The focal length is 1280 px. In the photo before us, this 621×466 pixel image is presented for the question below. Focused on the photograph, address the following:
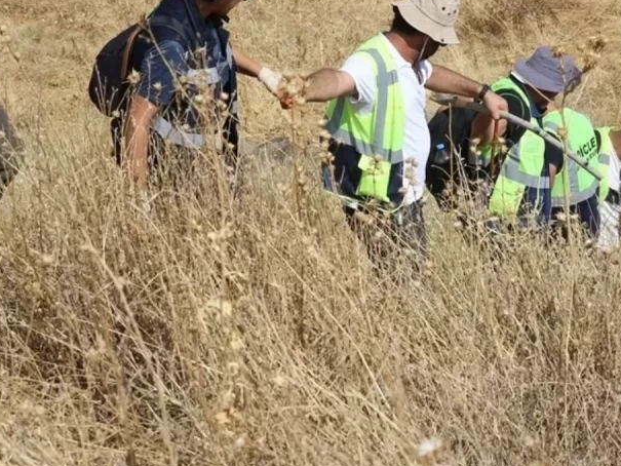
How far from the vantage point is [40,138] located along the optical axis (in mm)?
4188

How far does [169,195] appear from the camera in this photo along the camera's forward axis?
3.62 metres

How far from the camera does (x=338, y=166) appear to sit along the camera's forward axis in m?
4.35

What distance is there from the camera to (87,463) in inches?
105

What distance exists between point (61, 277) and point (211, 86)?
0.65m

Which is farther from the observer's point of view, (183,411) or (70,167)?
(70,167)

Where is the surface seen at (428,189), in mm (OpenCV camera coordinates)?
(440, -163, 4754)

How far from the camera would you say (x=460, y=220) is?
426 centimetres

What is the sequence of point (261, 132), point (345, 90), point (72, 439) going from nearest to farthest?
1. point (72, 439)
2. point (345, 90)
3. point (261, 132)

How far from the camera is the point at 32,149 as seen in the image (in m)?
4.42

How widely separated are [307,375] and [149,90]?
1251 mm

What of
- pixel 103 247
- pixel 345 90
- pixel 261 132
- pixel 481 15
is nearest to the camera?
pixel 103 247

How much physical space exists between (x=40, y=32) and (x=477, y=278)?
22.1 feet

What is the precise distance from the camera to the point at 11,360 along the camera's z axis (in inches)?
130

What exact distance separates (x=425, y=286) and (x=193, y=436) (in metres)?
1.03

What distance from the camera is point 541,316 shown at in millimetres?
3406

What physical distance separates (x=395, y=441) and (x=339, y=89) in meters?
1.94

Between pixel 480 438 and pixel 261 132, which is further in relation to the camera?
pixel 261 132

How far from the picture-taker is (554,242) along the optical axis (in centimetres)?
375

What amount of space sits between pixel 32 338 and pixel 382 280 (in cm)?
96

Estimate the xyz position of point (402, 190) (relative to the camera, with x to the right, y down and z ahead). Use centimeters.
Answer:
(31, -14, 427)

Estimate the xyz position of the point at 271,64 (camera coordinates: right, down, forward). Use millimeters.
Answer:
(-256, -1118, 8509)
